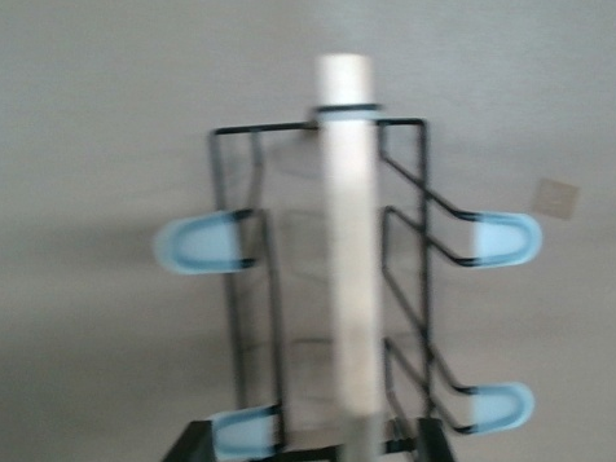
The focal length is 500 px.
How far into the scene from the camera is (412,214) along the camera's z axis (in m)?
0.329

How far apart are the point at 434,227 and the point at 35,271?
0.846 feet

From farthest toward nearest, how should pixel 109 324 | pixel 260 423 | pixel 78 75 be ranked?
pixel 109 324
pixel 78 75
pixel 260 423

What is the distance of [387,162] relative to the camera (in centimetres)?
32.1

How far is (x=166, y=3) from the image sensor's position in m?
0.304

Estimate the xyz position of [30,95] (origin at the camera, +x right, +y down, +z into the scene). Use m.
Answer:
(-0.163, -0.080, 0.312)

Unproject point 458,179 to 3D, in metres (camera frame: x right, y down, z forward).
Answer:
(0.099, -0.034, 0.325)

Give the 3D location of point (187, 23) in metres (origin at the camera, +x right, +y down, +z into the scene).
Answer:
(-0.071, -0.122, 0.306)

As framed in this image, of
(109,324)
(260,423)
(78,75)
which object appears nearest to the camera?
(260,423)

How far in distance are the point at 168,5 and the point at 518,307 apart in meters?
0.297

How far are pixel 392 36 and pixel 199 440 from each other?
0.845ft

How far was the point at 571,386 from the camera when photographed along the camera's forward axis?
1.155 ft

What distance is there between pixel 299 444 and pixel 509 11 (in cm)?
32.1

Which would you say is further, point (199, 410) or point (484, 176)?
point (199, 410)

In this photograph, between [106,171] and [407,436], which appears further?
[407,436]

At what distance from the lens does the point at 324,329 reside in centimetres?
34.0

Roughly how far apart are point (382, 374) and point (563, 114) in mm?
214

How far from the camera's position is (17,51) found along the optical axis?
308mm

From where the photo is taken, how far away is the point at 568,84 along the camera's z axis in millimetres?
316

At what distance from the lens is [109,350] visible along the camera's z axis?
1.113 feet

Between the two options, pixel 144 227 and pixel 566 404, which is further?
pixel 566 404

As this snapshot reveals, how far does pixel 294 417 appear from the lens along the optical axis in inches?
13.75

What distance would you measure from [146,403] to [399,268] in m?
0.195
